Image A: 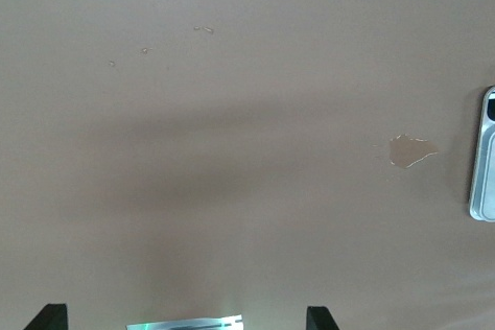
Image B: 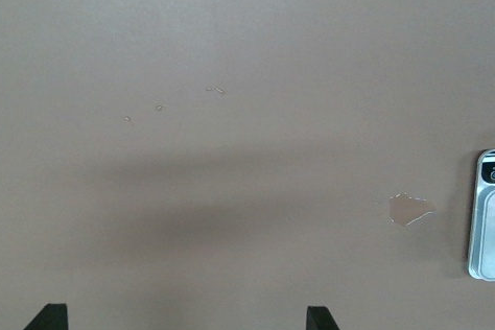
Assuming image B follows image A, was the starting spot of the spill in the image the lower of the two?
no
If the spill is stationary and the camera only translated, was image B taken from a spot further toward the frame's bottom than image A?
no
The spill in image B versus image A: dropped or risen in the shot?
dropped
